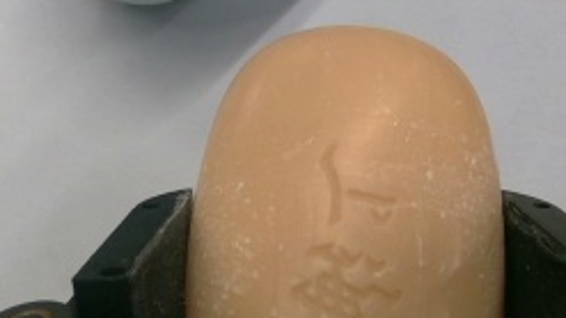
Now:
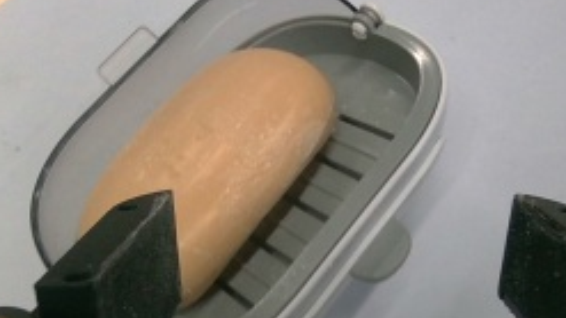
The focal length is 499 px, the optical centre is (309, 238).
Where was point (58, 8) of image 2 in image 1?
out of view
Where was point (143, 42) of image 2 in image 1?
out of view
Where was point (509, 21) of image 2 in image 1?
out of view
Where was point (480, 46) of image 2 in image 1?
out of view
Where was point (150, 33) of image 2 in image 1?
out of view
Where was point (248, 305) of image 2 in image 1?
out of view
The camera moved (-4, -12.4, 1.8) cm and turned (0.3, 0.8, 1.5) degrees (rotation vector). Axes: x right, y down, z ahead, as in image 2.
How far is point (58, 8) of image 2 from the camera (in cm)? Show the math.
Match in image 1: out of view, so can't triangulate
Depth ≈ 21.1 cm
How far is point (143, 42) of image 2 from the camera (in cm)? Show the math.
Match in image 1: out of view, so can't triangulate
Depth ≈ 20.8 cm
